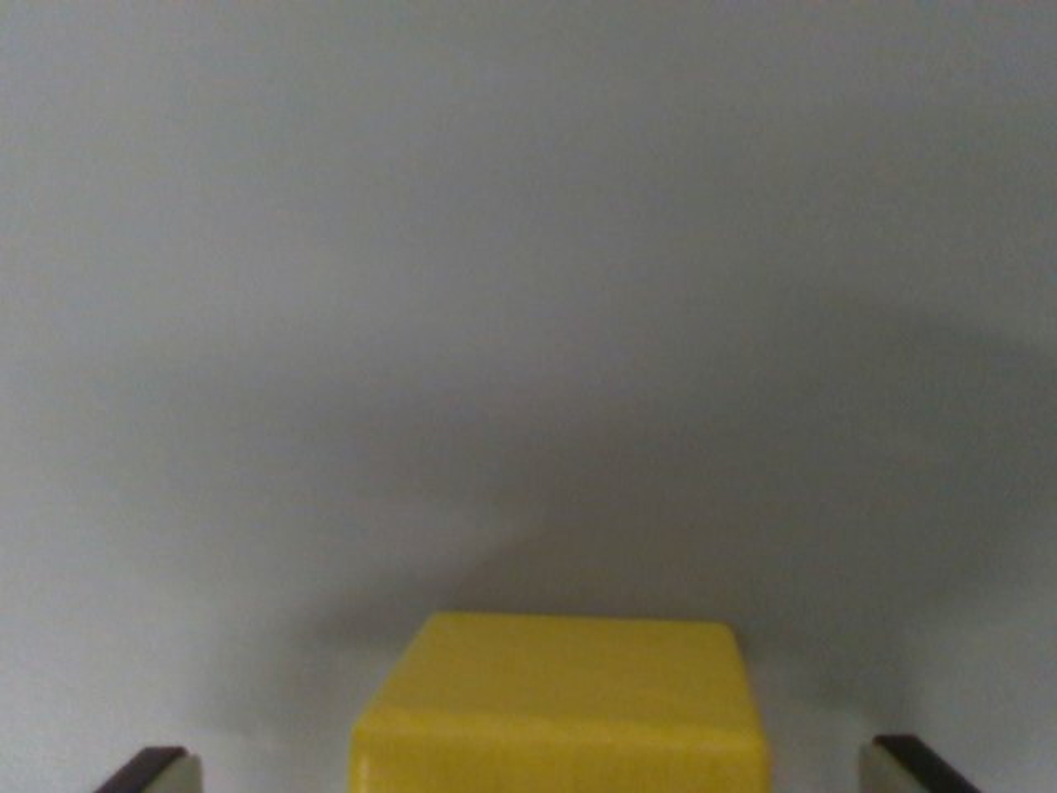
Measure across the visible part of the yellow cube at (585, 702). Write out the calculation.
Actual size: about 4.3 cm
Opposite edges: (372, 702), (752, 702)
Size in the image = 752 - 372 = 380 px
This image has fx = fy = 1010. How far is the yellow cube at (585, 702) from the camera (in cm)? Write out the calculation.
Distance = focal length * actual size / size in the image = 1010 * 4.3 / 380 = 11.4 cm
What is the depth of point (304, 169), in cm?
14.7
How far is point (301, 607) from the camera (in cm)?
15.1
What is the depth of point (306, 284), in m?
0.148
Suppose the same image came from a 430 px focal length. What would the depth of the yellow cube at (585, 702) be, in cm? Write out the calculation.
Distance = focal length * actual size / size in the image = 430 * 4.3 / 380 = 4.9 cm
